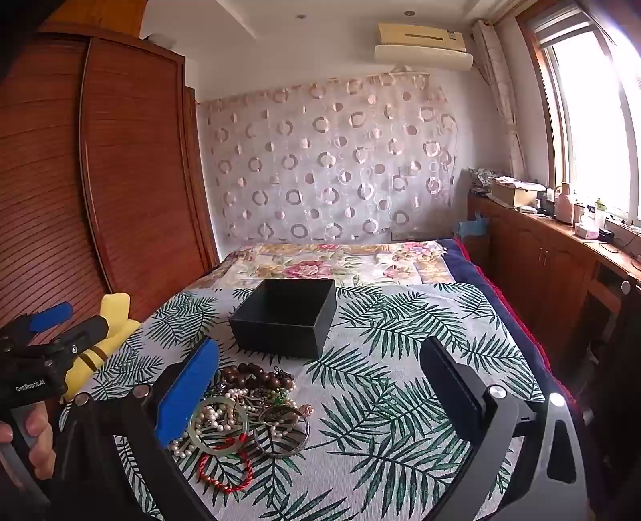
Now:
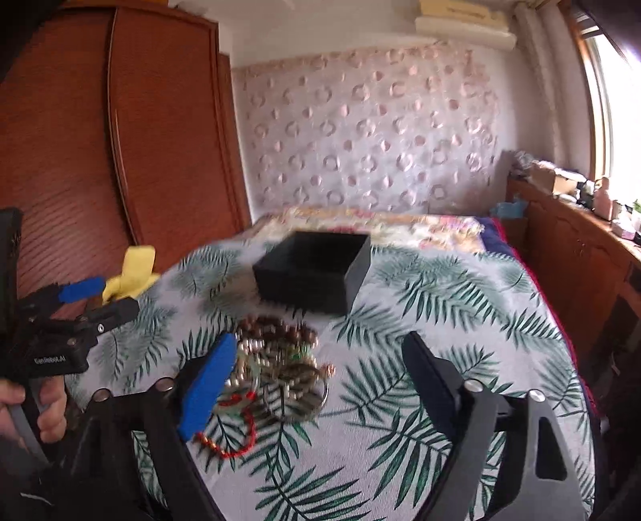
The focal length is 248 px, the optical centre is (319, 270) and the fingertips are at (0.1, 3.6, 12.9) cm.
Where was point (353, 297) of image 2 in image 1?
[323, 340]
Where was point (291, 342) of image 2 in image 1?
[271, 388]
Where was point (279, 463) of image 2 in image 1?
[276, 492]
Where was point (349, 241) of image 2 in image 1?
[316, 289]
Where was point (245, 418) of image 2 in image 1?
[241, 457]
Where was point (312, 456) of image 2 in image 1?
[304, 483]
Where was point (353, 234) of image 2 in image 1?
[319, 279]
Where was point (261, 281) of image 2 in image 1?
[237, 331]
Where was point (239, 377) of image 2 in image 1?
[230, 422]
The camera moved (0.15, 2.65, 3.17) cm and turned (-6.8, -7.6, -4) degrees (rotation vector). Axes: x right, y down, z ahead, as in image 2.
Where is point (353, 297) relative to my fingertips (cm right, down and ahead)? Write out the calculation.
Same point in image 1: (323, 340)
Lens distortion: too large to triangulate
Estimated depth ~ 31.5 cm
Right of the camera = (x - centre x) * depth / focal length = (353 - 319) * 31.5 / 248 = 4.3 cm
Down from the camera = (y - centre y) * depth / focal length = (297 - 270) * 31.5 / 248 = 3.4 cm
From the fingertips = (right, down, depth) - fingertips = (4.3, 3.4, 31.5) - (0.1, 3.6, 12.9) = (4.2, -0.2, 18.6) cm
Between the fingers? no
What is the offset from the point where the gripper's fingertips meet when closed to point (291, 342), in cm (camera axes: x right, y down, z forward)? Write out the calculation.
Same point in image 1: (271, 388)
Lens distortion: small
Corrected for the turn = (271, 388) rotated by (6.8, 7.6, 4) degrees = (299, 350)
Shift in x = 299 - 291 = 8 px, too small to triangulate
Estimated depth ~ 25.2 cm
Right of the camera ~ -2.9 cm
Down from the camera ~ 7.6 cm
From the fingertips = (right, down, depth) - fingertips = (-2.9, 7.6, 25.2) - (0.1, 3.6, 12.9) = (-3.0, 4.0, 12.3) cm
Between the fingers? no
